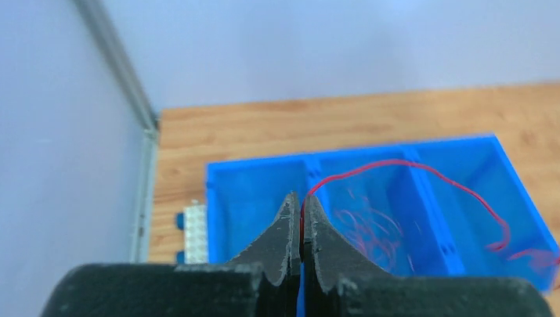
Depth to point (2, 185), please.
326 mm.

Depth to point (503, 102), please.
709 mm.

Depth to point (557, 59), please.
680 mm.

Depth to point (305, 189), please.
510 mm.

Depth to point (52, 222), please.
389 mm.

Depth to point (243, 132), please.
666 mm.

